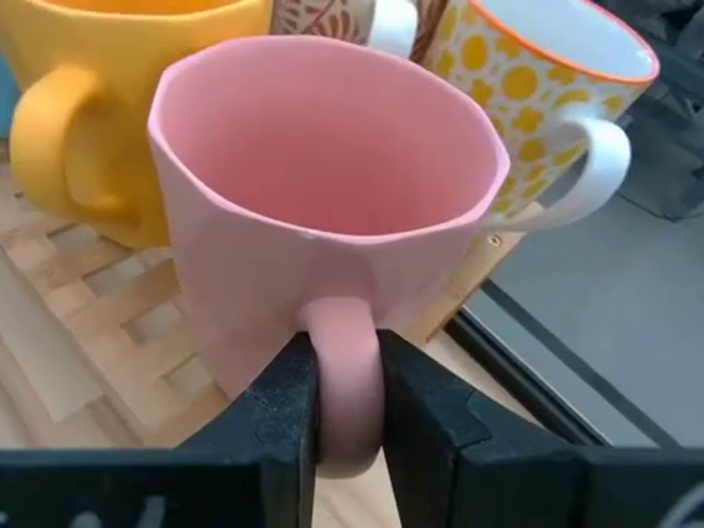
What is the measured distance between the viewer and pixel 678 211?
2239 mm

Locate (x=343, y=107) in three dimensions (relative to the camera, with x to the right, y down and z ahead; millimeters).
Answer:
(-3, -49, 152)

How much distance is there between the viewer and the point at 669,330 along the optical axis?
1.777 m

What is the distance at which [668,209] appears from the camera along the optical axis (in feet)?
7.310

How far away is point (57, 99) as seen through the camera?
4.79 inches

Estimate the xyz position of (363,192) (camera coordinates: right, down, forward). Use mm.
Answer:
(3, -24, 166)

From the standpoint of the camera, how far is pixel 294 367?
0.085 metres

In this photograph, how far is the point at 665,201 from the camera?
7.401 feet

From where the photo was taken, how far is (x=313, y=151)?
160mm

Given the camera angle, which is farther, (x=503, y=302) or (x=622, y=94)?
(x=503, y=302)

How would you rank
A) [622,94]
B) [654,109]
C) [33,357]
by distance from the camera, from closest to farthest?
[622,94], [33,357], [654,109]

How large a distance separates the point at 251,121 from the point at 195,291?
0.057 metres

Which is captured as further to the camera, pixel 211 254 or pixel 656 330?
pixel 656 330

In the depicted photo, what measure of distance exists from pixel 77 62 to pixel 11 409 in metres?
0.267

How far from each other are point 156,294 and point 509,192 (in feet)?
0.494

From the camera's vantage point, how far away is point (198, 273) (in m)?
0.113

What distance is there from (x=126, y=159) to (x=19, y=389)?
0.795 feet

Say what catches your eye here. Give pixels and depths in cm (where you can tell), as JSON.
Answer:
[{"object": "yellow-patterned mug", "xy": [543, 101], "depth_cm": 17.8}, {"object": "pink mug", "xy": [323, 220]}]
